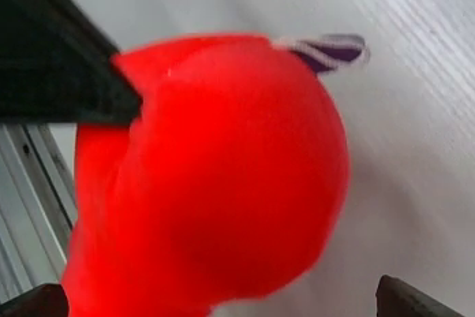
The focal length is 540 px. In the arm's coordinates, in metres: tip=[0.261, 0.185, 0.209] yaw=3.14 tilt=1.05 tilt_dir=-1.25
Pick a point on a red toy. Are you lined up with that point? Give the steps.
Red toy: pixel (210, 204)
Where the gripper would land if it went straight down: (298, 287)
Gap right in the picture ≈ -0.020 m
Gap up in the picture ≈ 0.029 m
Picture right, in the arm's axes = (cos(yaw), sin(yaw)) = (cos(3.14), sin(3.14)) = (-1.000, 0.002)
Picture up, in the arm's axes = (-sin(yaw), cos(yaw)) = (-0.002, -1.000)
Move = gap right * picture right + gap up * picture up = -0.020 * (-1.000, 0.002) + 0.029 * (-0.002, -1.000) = (0.020, -0.029) m
Goal = tip + move = (0.261, 0.185) + (0.020, -0.029) = (0.281, 0.156) m
Distance to move = sqrt(0.020^2 + (-0.029)^2) = 0.035 m
Lined up (within 0.02 m)? 0.035 >= 0.02, so no
